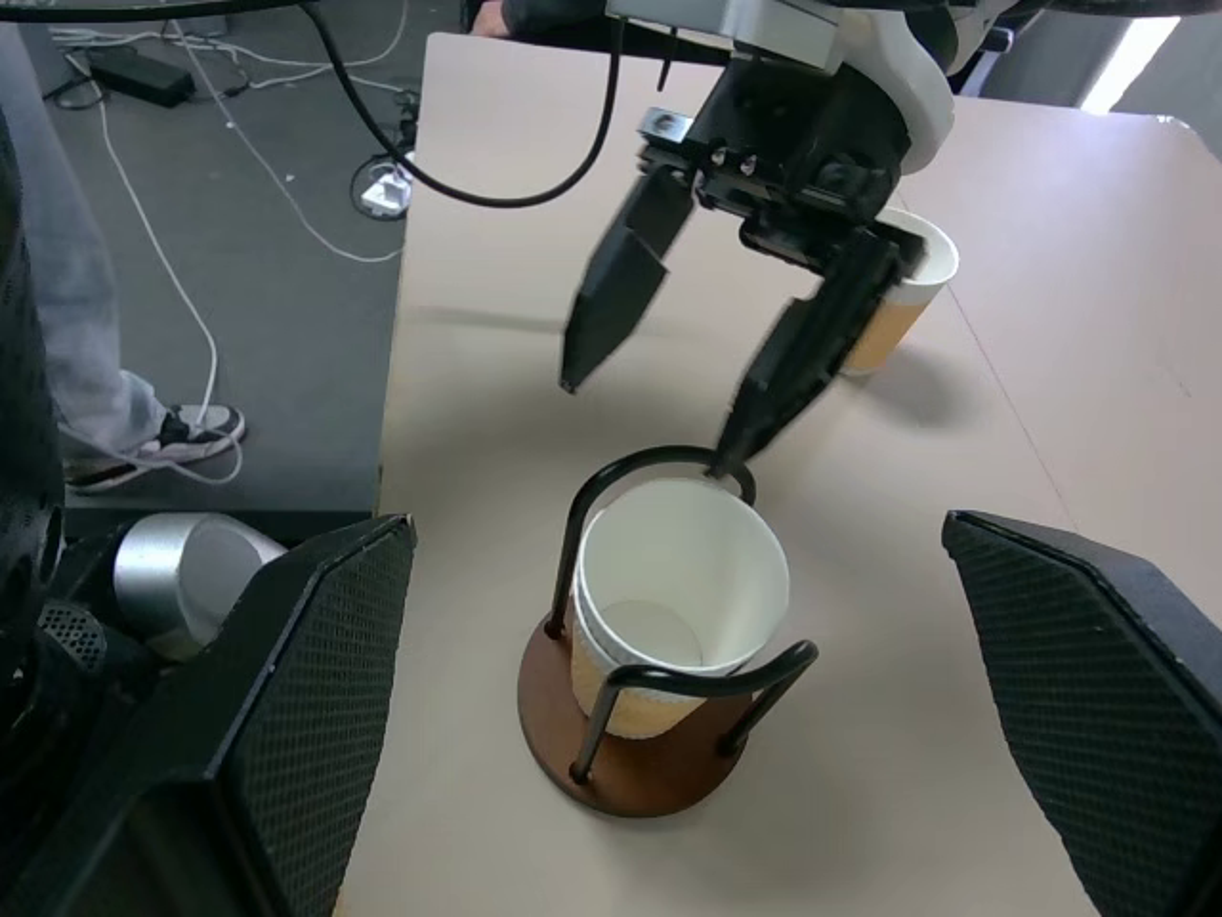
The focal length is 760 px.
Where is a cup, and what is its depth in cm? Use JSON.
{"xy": [680, 581], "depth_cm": 29.7}
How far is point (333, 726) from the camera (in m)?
0.07
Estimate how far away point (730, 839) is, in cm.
29.1
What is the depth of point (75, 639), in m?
0.40
